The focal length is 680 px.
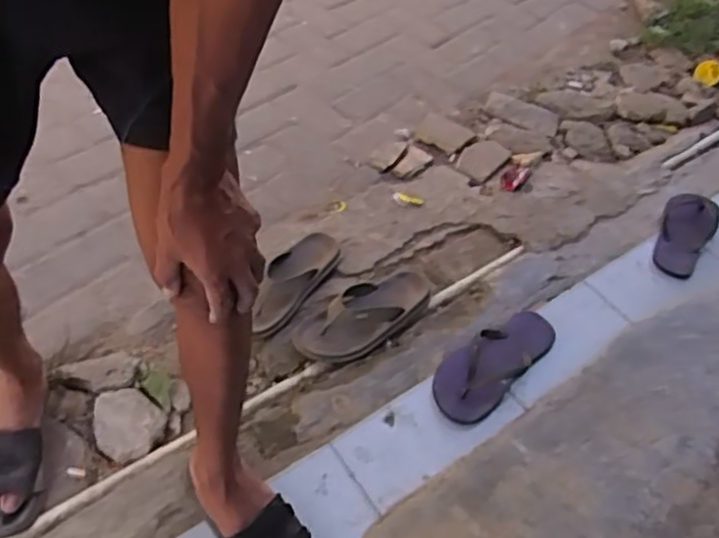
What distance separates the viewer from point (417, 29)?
6.429ft

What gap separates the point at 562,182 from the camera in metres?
1.50

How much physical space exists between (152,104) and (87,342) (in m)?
0.72

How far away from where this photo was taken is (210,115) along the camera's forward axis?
18.56 inches

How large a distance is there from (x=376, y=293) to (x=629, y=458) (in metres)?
0.47

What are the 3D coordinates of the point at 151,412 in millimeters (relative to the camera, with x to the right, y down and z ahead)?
(-322, 219, 1063)

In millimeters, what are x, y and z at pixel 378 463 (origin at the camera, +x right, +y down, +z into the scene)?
(27, 281, 1012)

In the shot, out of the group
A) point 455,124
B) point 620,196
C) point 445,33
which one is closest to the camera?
point 620,196

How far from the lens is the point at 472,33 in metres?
1.96

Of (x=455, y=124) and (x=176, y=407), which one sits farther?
(x=455, y=124)

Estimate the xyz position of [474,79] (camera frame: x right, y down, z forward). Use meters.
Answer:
(0.308, -0.512, 1.786)

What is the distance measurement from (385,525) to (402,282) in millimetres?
442

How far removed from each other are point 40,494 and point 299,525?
1.219 ft

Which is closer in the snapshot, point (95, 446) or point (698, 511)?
point (698, 511)

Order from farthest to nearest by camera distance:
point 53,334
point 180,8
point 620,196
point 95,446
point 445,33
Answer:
point 445,33 → point 620,196 → point 53,334 → point 95,446 → point 180,8

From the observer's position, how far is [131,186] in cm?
58.5

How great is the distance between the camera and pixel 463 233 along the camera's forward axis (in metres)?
1.38

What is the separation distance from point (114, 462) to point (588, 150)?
1.25 meters

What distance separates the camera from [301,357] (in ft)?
3.79

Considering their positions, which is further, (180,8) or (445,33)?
(445,33)

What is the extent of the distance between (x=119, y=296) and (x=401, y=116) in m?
0.80

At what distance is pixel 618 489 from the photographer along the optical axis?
0.97 meters

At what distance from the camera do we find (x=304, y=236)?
1.35 meters
